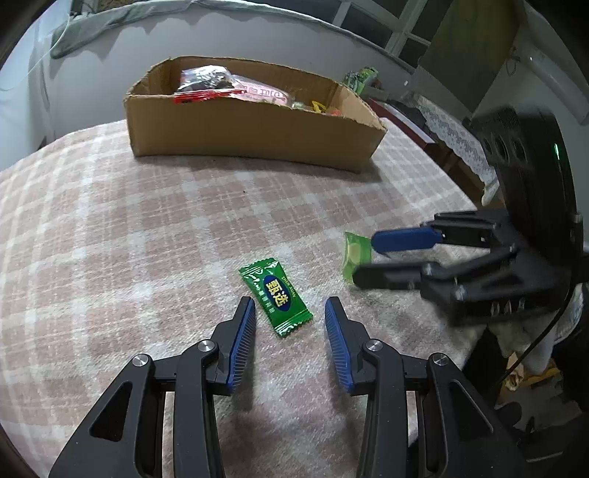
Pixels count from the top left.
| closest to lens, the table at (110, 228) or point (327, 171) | the table at (110, 228) |
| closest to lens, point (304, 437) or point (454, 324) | point (304, 437) |
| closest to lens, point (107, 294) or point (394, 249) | point (107, 294) |
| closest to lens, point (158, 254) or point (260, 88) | point (158, 254) |
